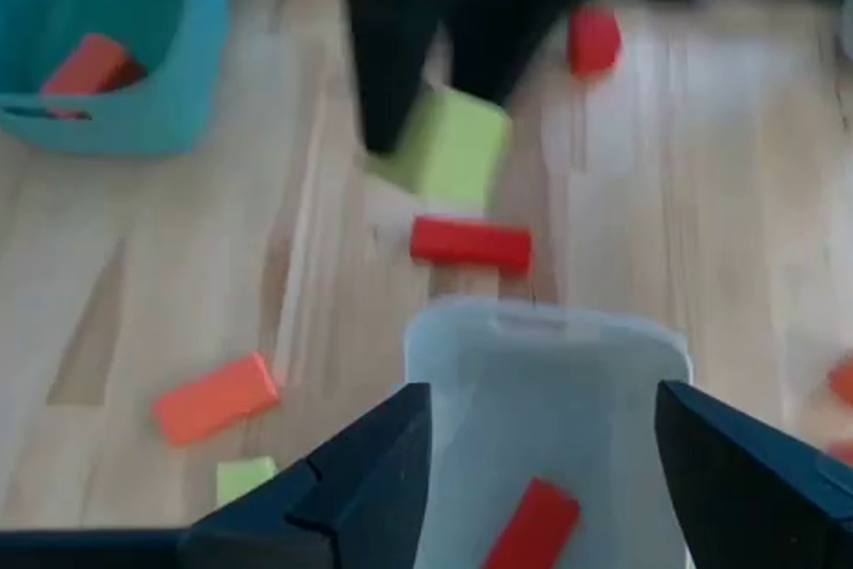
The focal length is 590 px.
[request] quick depth q: does the yellow-green cube near (440, 165) need to go farther from the cam or closer to the cam to get to the white plastic tray near (542, 372)?
[reply] farther
[request] Which vertical direction in the image is the red block near (533, 538) from the white plastic tray near (542, 372)? Answer up or down.
[reply] down
[request] The location of the yellow-green cube near (440, 165): how do I move the red block near (533, 538) there, using the camera's left/right, up/down and forward/back? I need it in cm.
[reply] left by 3.7 cm, then up by 16.6 cm, then back by 14.5 cm
[request] Is the yellow-green cube near (440, 165) more than 7 cm in width? Write 1 for yes and 0 for no.
[reply] 0
